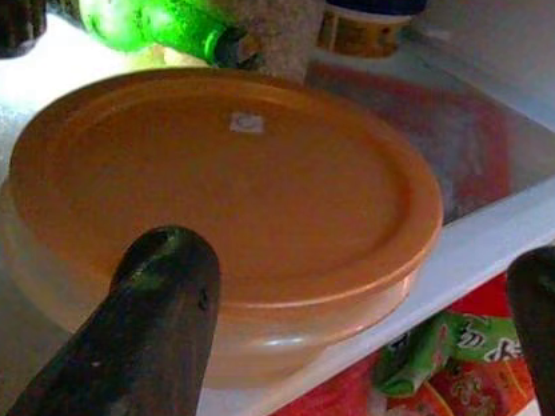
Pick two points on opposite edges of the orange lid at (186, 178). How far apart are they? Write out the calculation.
Physical span ≈ 14.4 cm
Edge pixels: (18, 141), (436, 235)
Span in the image = sqrt((436 - 18)^2 + (235 - 141)^2) = 428 px
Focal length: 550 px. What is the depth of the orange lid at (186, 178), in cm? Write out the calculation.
Distance from the camera = focal length * physical span / span in the image = 550 * 14.4 / 428 = 18.5 cm
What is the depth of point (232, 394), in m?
0.171
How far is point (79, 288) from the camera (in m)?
0.145
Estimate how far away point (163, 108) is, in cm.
22.7
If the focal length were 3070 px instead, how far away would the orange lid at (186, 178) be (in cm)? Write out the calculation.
Distance from the camera = focal length * physical span / span in the image = 3070 * 14.4 / 428 = 103.3 cm
